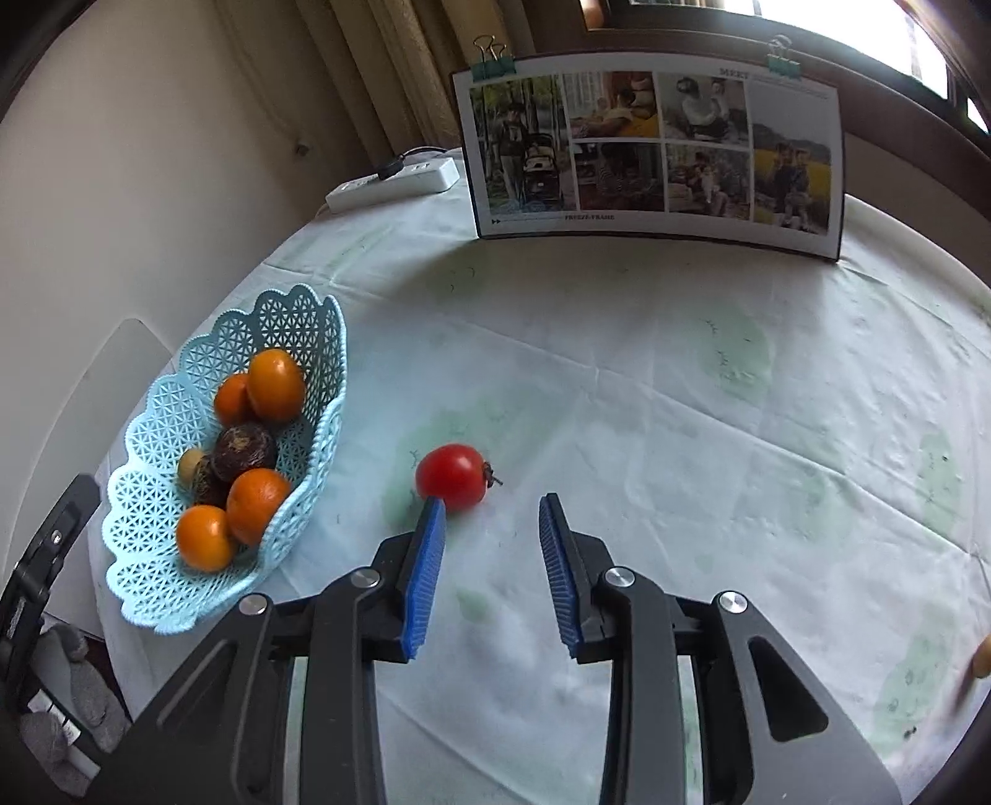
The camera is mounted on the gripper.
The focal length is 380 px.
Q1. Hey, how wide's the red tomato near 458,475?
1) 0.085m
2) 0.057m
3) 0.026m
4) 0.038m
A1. 3)

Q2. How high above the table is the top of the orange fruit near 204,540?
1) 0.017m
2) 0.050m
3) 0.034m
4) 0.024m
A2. 3)

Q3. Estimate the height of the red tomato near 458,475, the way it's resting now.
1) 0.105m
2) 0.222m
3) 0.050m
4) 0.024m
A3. 4)

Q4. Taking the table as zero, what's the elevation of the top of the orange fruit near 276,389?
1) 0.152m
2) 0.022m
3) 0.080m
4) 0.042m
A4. 4)

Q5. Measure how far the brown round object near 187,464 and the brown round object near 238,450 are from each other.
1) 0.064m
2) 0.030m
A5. 1)

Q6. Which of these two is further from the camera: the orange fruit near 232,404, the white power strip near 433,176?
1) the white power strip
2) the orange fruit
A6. 1)

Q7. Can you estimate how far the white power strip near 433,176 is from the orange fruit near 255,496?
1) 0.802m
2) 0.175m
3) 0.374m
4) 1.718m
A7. 3)

